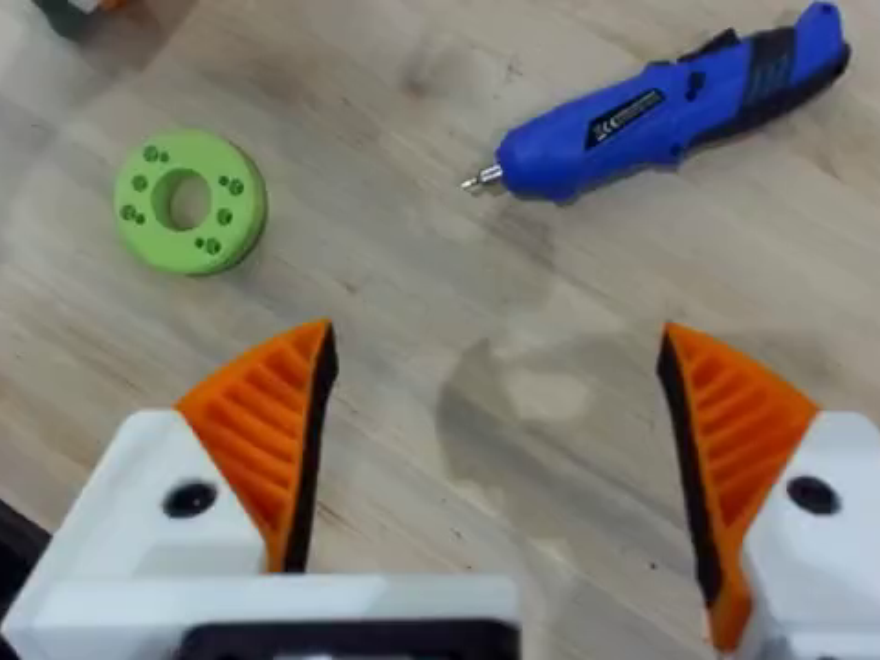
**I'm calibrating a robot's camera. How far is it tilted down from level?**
82 deg.

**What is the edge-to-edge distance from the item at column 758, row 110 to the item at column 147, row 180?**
25 cm.

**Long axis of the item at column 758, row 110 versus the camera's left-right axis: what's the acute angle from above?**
26 deg.

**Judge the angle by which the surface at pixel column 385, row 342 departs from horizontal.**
0 deg.

